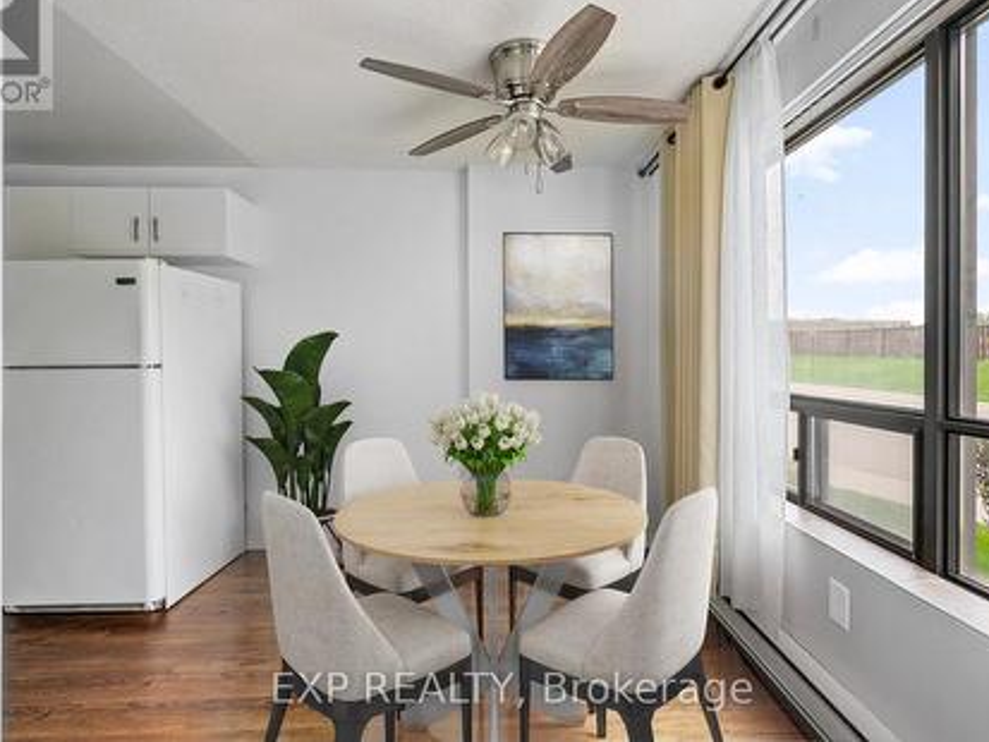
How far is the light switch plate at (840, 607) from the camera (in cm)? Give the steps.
Opposite edges: (839, 581), (839, 626)
Actual size ≈ 15.0 cm
Size in pixels = 626 - 581 = 45 px
Focal length ≈ 600 px
Depth = focal length × actual size / size in pixels = 600 × 15.0 / 45 = 200.0 cm
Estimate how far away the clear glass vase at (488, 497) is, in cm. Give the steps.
Opposite edges: (460, 494), (511, 494)
Actual size ≈ 16.2 cm
Size in pixels = 511 - 460 = 51 px
Depth = focal length × actual size / size in pixels = 600 × 16.2 / 51 = 190.6 cm
